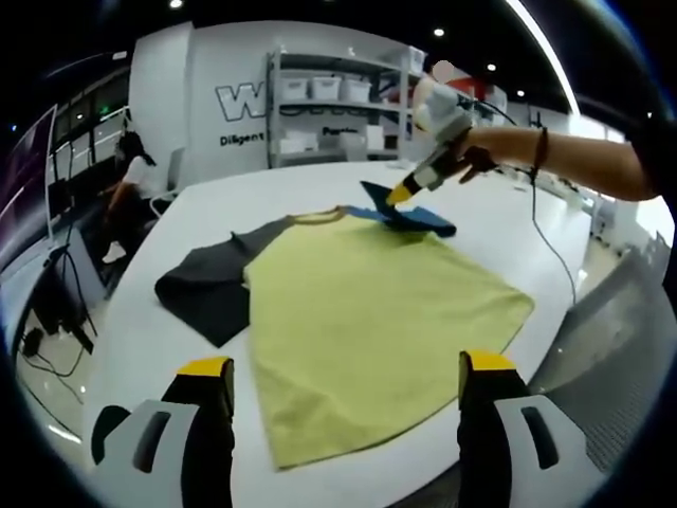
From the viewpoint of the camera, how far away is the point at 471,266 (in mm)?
327

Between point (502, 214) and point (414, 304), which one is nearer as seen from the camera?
point (414, 304)

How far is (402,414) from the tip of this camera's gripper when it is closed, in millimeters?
96

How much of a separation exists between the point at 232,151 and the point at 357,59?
1.77m

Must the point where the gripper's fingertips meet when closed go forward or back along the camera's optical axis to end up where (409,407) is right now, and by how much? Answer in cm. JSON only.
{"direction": "forward", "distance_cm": 2.3}

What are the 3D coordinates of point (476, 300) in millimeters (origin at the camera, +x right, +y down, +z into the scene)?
(178, 62, 258)

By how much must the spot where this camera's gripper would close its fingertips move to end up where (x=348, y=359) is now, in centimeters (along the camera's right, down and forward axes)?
(0.7, 4.7, 6.8)

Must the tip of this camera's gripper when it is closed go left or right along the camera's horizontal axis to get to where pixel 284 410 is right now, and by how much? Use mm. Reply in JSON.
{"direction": "left", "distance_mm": 45}

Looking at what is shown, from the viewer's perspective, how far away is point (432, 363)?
0.18 metres

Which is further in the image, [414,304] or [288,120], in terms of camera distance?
[288,120]

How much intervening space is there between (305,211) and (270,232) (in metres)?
0.13

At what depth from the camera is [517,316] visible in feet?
0.73

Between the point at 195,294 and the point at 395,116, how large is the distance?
3494 mm

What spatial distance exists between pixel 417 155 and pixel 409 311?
4.906 feet

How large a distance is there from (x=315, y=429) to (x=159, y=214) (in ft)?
6.36

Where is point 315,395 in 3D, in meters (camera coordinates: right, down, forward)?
(-0.023, 0.116, 0.158)

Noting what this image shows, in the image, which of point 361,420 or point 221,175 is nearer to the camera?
point 361,420

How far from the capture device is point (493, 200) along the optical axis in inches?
27.78

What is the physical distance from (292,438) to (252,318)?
13.8cm

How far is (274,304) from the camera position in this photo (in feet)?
0.82

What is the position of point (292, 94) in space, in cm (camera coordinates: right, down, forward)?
(-49.5, -154.7, 175.6)

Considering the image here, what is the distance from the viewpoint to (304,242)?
14.87 inches

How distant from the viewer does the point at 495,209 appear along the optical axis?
0.61 m

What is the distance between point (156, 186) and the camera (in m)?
1.34

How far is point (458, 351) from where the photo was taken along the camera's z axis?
19.3 centimetres

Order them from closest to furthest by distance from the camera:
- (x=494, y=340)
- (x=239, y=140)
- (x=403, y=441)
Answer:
(x=403, y=441), (x=494, y=340), (x=239, y=140)

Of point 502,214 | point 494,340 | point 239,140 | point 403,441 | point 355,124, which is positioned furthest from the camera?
point 355,124
